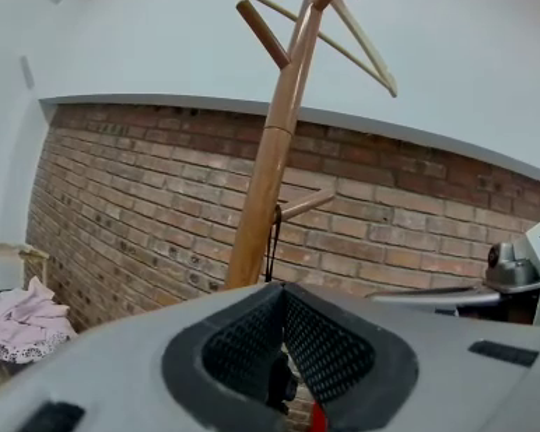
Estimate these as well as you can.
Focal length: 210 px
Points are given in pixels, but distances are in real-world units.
Prompt: Tell me the distance between the point at (393, 211) and the point at (204, 140). Answer in a sentence.
Response: The point at (204, 140) lies at a distance from the point at (393, 211) of about 67.7 centimetres.

Prompt: Between the point at (393, 211) and the point at (115, 188), which is nearer the lens? Answer in a sentence.
Response: In the depth comparison of the point at (115, 188) and the point at (393, 211), the closer one is the point at (393, 211).

Prompt: Depth check: is the point at (315, 17) in front of the point at (344, 116) from the camera's point of view?
Response: Yep.

